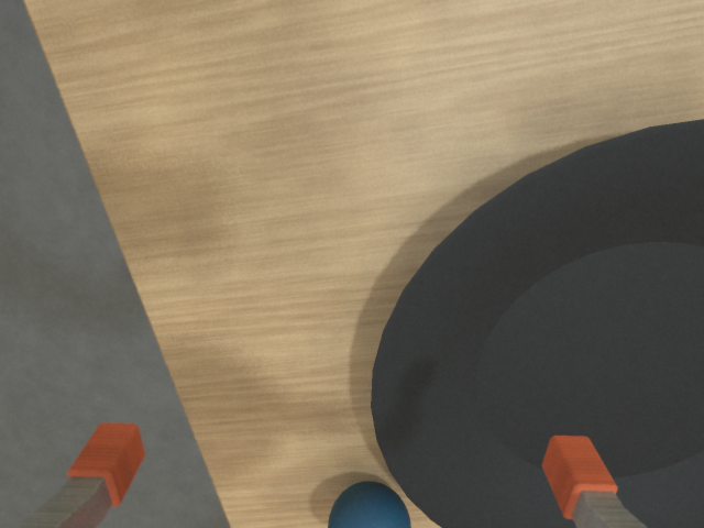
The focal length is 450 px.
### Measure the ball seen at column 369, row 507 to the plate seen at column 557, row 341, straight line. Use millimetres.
111 mm

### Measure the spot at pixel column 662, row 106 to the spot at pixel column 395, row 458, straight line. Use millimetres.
168 mm

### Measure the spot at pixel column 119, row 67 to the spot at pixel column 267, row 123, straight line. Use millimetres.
53 mm

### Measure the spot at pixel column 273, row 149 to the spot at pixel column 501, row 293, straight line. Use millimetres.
102 mm

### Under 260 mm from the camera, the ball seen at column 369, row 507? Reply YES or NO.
YES

